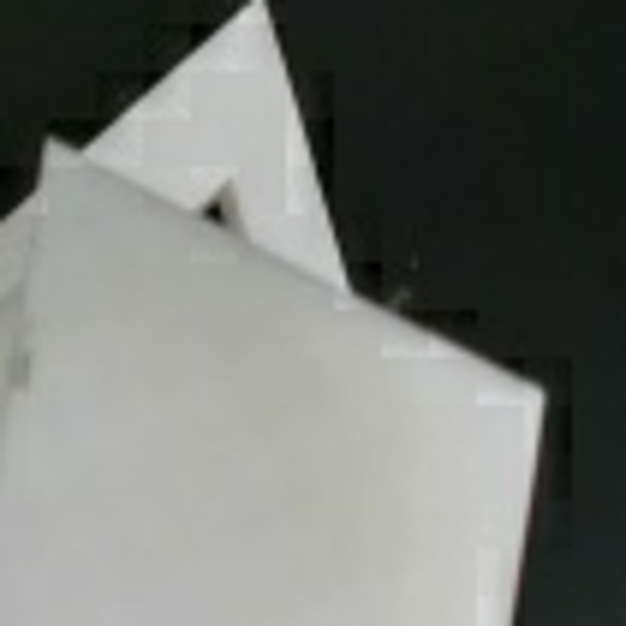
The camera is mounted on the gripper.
Taking depth into account, the spot at [545, 74] and the spot at [295, 14] are 74 millimeters apart.
Between the spot at [205, 599] and the spot at [545, 74], the more distant from the lens is the spot at [545, 74].
From the lens, the spot at [74, 14] is about 258 millimeters away.
